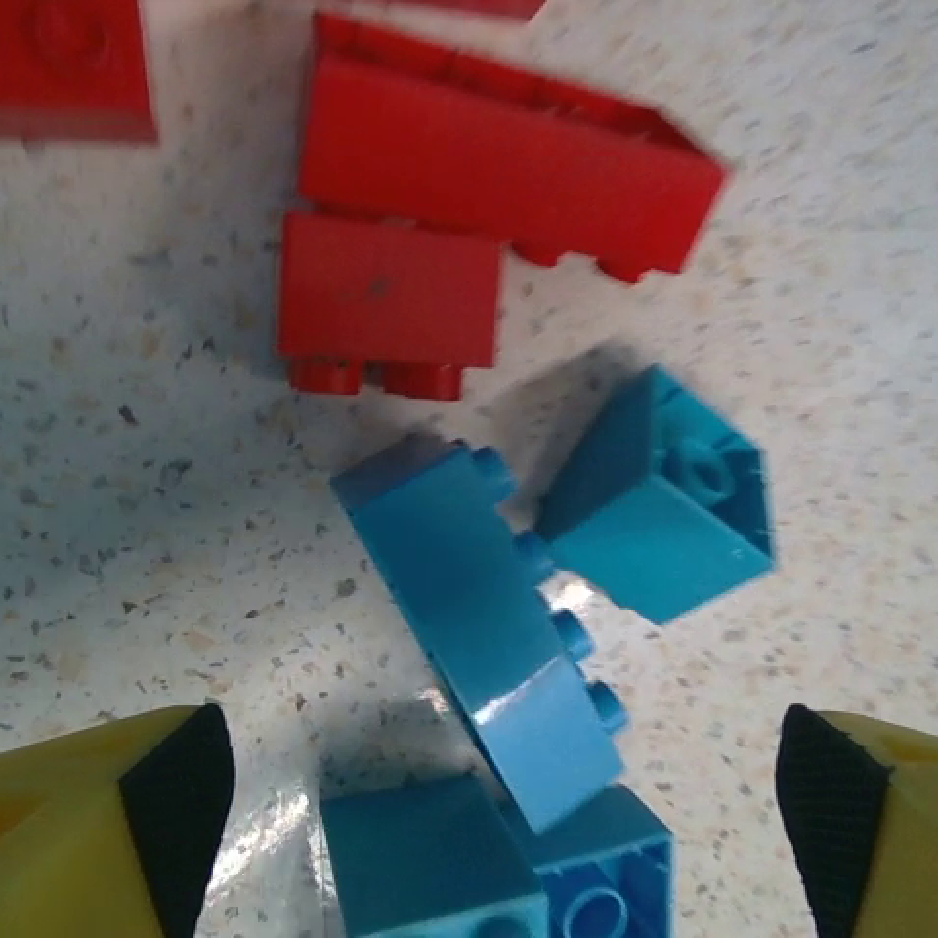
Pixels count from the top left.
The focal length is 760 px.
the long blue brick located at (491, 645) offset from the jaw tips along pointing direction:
2.5 cm
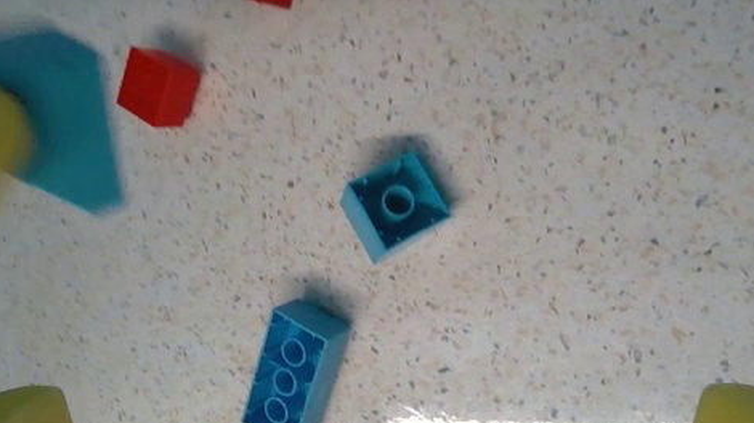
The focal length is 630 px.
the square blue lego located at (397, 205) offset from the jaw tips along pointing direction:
15.9 cm
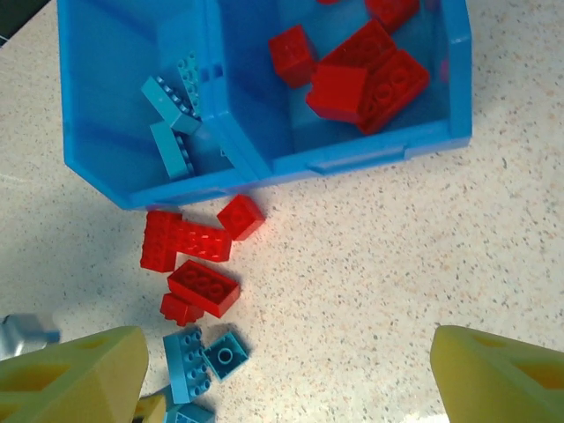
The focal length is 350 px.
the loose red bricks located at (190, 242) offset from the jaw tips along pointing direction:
22.6 cm
